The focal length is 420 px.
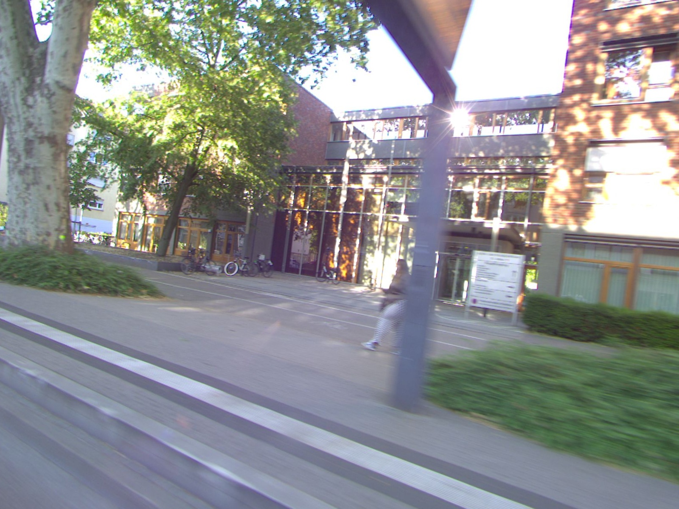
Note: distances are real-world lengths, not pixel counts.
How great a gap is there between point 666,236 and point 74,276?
15.7 metres

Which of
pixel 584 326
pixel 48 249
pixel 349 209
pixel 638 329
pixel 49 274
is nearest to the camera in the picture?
pixel 49 274

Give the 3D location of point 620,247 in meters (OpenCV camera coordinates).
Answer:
(8.97, -0.19, 13.66)

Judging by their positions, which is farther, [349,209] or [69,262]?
[349,209]

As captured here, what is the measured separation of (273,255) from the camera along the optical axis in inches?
1189

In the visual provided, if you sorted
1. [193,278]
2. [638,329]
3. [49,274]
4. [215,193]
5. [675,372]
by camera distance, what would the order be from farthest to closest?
1. [215,193]
2. [193,278]
3. [638,329]
4. [49,274]
5. [675,372]

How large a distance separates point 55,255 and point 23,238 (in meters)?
0.71

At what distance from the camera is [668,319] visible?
10980 millimetres

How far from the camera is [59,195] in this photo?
29.3 ft

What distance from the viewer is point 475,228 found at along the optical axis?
1860cm

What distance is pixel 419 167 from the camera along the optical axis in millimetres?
3776

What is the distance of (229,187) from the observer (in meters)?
23.9

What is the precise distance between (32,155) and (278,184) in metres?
15.9

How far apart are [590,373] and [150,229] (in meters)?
34.9

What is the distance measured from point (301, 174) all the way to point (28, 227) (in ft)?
70.0

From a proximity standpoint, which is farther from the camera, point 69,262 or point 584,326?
point 584,326

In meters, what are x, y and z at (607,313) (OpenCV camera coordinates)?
(7.33, 1.57, 11.63)

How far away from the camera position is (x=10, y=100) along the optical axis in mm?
8267

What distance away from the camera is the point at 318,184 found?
93.1 ft

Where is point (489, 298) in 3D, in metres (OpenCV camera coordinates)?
(4.98, 1.41, 14.05)

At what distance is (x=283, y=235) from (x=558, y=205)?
20284mm

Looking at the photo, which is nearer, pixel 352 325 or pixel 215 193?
pixel 352 325

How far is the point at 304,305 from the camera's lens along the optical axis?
12978 millimetres
